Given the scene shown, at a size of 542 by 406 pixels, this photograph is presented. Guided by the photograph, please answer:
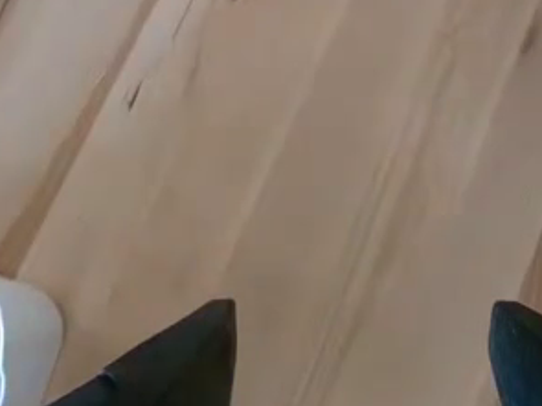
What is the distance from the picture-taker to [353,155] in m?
0.295

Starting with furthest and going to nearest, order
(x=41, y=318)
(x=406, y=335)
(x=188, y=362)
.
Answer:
1. (x=406, y=335)
2. (x=41, y=318)
3. (x=188, y=362)

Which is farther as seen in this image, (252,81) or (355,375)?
(252,81)

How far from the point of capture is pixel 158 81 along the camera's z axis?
0.995 feet

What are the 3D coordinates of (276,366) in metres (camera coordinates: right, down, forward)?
(0.003, 0.077, 0.278)

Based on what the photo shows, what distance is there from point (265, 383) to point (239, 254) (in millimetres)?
62

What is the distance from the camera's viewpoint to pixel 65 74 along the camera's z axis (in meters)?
0.305

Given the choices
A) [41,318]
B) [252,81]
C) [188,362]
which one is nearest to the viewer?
[188,362]

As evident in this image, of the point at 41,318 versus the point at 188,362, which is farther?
the point at 41,318

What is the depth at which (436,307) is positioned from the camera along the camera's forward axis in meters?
0.281

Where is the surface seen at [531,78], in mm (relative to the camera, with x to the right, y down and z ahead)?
(135, -65, 299)

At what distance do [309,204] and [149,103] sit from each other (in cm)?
9.3

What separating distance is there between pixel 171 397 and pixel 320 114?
0.791 ft

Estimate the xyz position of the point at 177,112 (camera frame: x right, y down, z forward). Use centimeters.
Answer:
(-4.5, -4.4, 30.0)

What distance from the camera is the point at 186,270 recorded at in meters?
0.287

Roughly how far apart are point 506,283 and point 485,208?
0.126 ft

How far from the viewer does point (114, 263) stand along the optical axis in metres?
0.288

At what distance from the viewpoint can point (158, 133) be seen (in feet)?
0.980

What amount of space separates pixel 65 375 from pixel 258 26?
19.3 cm

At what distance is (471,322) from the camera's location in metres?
0.279

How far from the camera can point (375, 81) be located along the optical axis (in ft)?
0.987

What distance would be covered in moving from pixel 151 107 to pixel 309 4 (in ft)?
0.315
